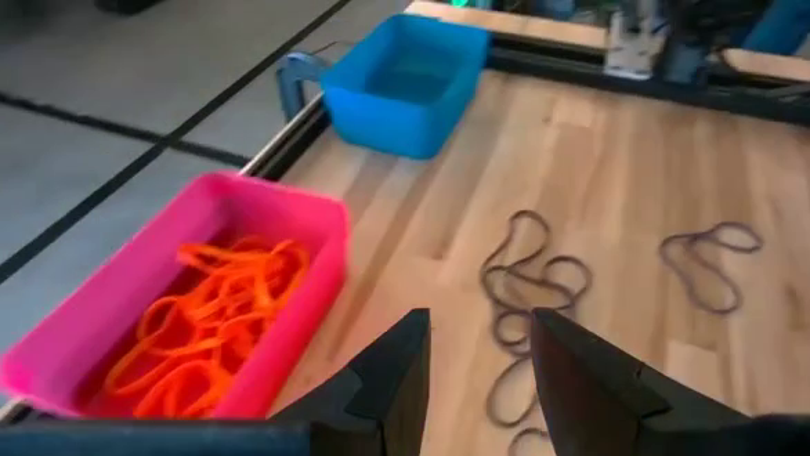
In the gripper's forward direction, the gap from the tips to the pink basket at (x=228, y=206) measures 0.250m.
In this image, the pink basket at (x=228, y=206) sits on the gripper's left.
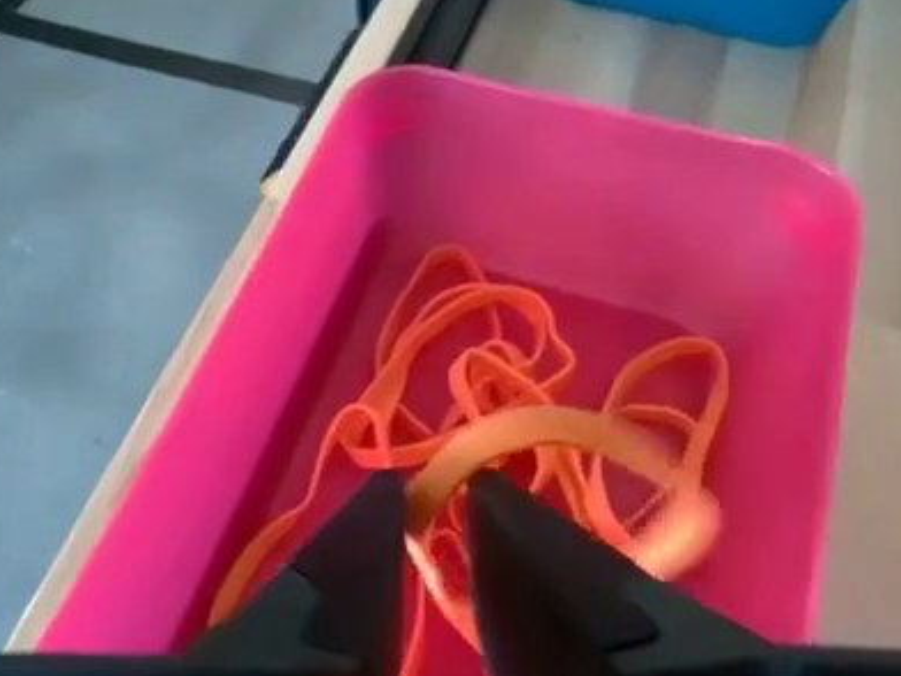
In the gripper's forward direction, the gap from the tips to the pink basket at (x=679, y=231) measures 0.108m.
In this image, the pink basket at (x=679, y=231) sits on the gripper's right.
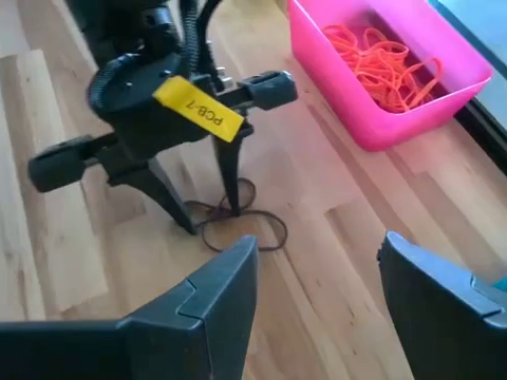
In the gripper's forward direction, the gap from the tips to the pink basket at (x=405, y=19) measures 0.317m.
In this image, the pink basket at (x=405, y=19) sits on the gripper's right.
